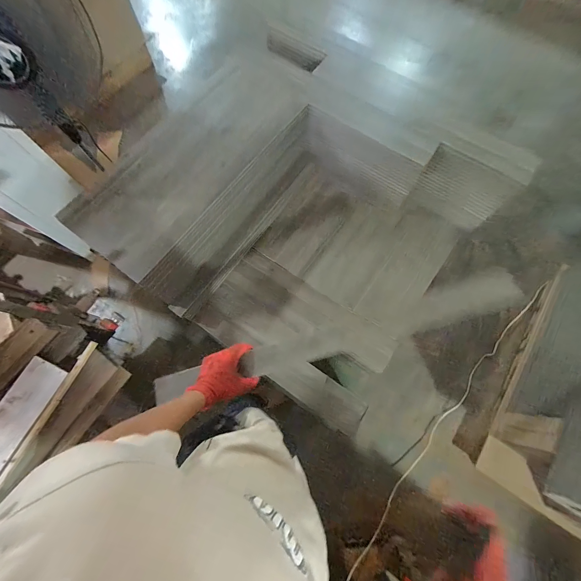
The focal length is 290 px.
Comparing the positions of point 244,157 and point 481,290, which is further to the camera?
point 481,290

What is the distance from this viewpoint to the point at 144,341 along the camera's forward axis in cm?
155.8

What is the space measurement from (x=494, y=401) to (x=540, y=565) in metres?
0.729

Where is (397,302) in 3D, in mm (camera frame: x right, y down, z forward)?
(427, 47, 1141)

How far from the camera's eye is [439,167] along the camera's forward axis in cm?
111.1

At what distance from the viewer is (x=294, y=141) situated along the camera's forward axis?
1.116m

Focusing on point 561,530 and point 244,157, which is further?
point 561,530

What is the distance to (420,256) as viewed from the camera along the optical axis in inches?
45.76

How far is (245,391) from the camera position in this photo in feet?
2.150

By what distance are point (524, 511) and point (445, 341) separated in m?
0.748

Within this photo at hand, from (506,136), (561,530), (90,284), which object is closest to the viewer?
(561,530)

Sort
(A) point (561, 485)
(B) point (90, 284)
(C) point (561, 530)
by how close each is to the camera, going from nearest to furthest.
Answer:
(A) point (561, 485) < (C) point (561, 530) < (B) point (90, 284)

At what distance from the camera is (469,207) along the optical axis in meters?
1.099

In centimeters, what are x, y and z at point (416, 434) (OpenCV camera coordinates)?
(63.9, 73.0, 144.5)

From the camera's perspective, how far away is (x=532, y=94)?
201.6cm

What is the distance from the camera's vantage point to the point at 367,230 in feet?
3.914

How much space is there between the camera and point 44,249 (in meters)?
1.774

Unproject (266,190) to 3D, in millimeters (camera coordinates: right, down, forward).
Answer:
(-97, -405, 1151)

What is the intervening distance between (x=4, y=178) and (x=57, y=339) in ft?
2.582

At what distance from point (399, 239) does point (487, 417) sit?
0.964 meters

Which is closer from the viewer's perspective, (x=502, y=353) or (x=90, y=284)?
(x=502, y=353)

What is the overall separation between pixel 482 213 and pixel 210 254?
1041mm

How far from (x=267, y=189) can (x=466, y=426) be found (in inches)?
57.86
